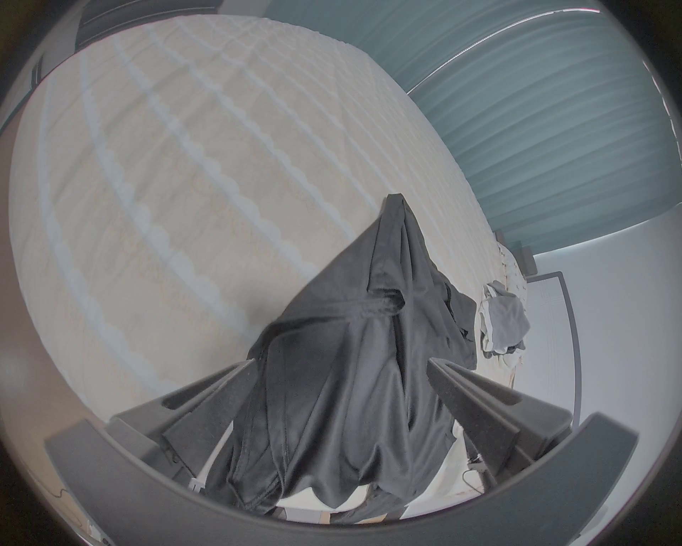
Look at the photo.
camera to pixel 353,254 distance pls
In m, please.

0.199 m.

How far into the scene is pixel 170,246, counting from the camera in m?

0.108 m.

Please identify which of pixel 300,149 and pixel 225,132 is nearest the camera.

Pixel 225,132.

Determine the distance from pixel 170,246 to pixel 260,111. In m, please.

0.198 m.

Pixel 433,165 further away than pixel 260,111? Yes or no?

Yes.

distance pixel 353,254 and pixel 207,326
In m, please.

0.152 m.

